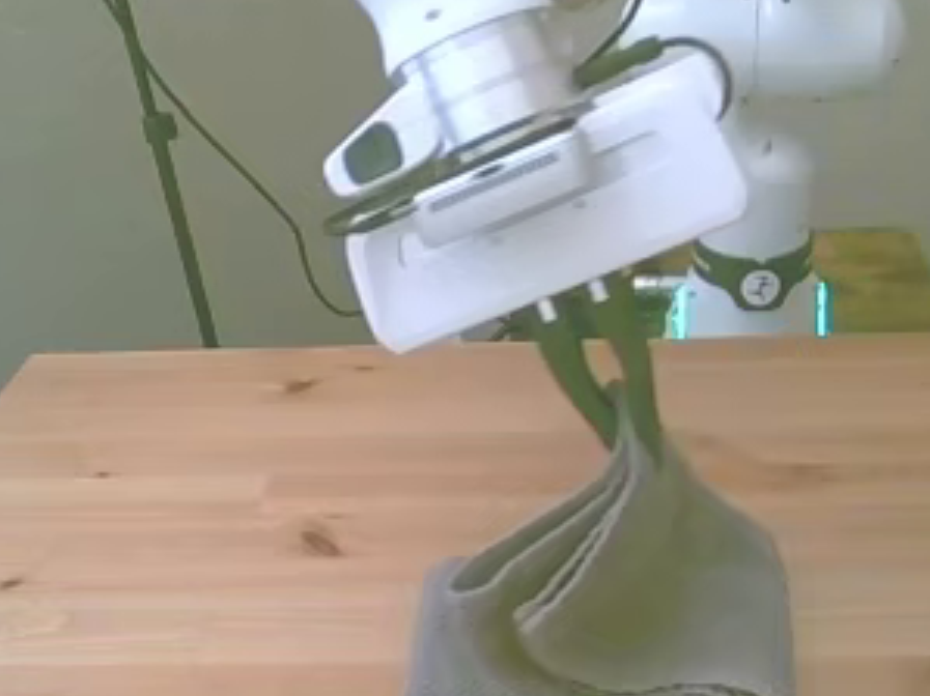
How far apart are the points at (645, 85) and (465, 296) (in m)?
0.133
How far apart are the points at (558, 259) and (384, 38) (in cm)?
13.0
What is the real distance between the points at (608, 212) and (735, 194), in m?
0.060
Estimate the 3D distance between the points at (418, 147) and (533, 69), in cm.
6.4
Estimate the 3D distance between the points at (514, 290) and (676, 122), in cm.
11.1
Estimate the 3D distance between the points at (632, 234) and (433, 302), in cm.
10.5
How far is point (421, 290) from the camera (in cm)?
61.0
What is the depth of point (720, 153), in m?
0.570
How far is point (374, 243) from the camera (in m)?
0.605
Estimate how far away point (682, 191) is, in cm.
57.7
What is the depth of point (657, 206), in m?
0.581
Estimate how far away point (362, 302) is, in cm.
61.4
